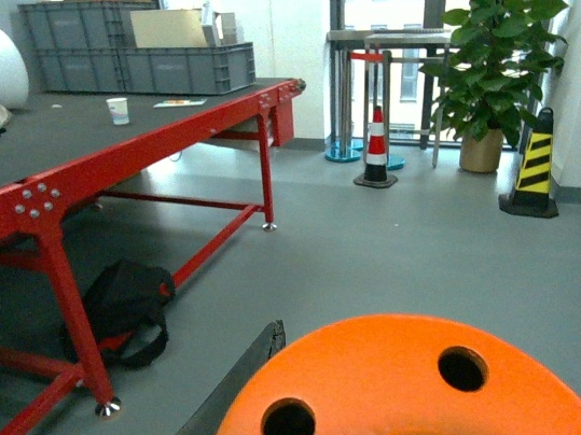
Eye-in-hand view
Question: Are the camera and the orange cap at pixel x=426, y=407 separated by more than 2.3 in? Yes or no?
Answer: yes

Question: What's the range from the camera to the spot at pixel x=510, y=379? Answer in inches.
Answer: about 3 in

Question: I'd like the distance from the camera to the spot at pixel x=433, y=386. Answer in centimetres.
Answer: about 8 cm

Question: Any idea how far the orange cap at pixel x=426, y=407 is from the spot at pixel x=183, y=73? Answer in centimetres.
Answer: about 239 cm

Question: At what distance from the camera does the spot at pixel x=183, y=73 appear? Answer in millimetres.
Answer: about 2259 mm

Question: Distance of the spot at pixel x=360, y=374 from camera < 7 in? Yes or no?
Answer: yes

